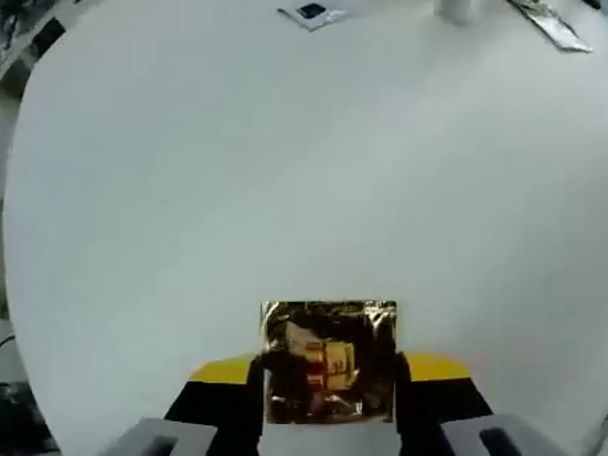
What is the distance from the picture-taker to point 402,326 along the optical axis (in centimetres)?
13.0

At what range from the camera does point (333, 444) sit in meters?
0.116

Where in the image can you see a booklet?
(542,19)

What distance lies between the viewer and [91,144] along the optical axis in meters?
0.210

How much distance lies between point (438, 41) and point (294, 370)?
26.4 cm

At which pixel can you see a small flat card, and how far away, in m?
[311,13], 0.212 m

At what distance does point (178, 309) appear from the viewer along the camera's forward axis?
150mm

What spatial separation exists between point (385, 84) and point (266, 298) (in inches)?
6.32

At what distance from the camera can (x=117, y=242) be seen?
0.171 meters

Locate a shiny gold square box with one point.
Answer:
(329, 359)

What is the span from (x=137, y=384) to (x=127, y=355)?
0.021 m

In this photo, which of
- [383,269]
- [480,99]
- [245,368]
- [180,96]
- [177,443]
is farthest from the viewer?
[180,96]

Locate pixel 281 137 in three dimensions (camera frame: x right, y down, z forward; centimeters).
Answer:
(-1.5, -5.7, 17.2)

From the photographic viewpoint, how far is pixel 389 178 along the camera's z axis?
0.154 m

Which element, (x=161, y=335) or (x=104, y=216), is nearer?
(x=161, y=335)

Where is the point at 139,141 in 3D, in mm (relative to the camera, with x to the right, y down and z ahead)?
(-136, -70, 195)

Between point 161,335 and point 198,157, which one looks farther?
point 198,157

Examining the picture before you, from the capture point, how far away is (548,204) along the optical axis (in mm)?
133

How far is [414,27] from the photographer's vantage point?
0.628ft

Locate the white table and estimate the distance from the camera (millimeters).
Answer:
(282, 157), 167 millimeters

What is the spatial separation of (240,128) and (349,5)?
176 mm
